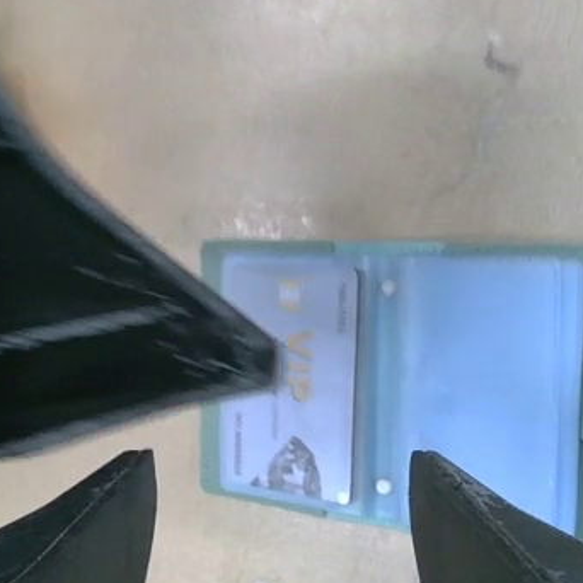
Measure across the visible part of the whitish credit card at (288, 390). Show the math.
True size ≈ 8.8 cm
Endpoints: (285, 491), (292, 260)
Size in pixels = sqrt((292 - 285)^2 + (491 - 260)^2) = 231 px
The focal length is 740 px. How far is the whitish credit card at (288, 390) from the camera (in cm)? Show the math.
Distance from the camera = focal length * true size / size in pixels = 740 * 8.8 / 231 = 28.2 cm
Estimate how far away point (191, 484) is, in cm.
32.0
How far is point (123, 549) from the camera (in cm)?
11.9
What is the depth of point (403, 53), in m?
0.25
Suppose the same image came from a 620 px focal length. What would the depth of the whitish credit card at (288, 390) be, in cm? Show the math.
Distance from the camera = focal length * true size / size in pixels = 620 * 8.8 / 231 = 23.6 cm
